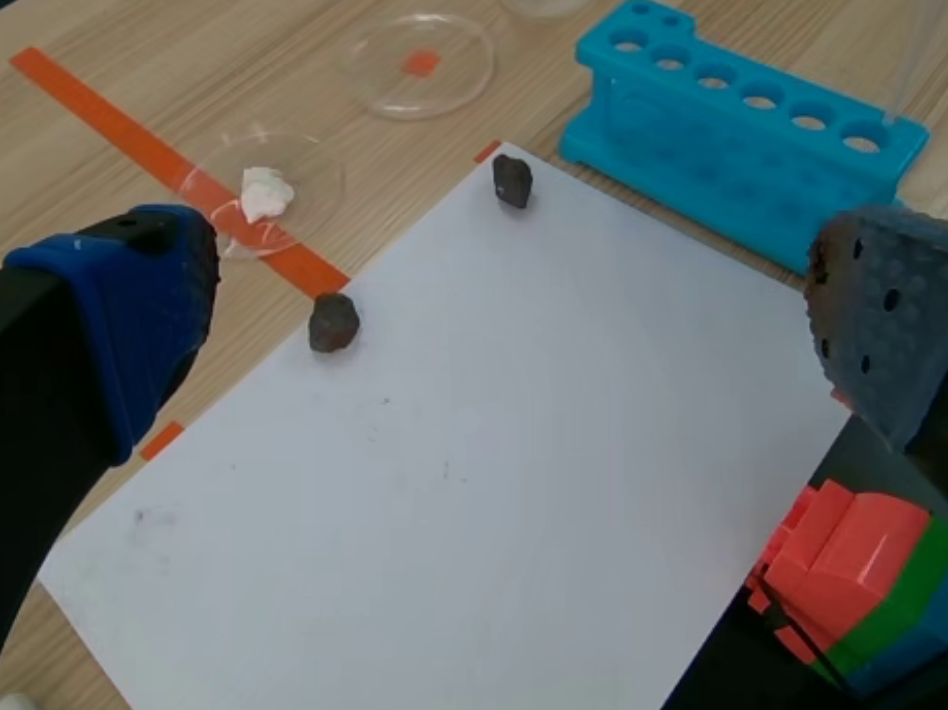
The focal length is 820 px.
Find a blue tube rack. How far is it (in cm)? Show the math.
Position in the image: (744, 147)
Edge pixels: (692, 219), (765, 64)
Size in the image = √((765 − 692)² + (219 − 64)²) = 171 px
Real size ≈ 8.0 cm
Depth = focal length × real size ÷ size in the image = 820 × 8.0 ÷ 171 = 38.4 cm
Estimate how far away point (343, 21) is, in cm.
53.1
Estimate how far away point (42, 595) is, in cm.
31.1
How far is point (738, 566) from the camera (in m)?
0.294
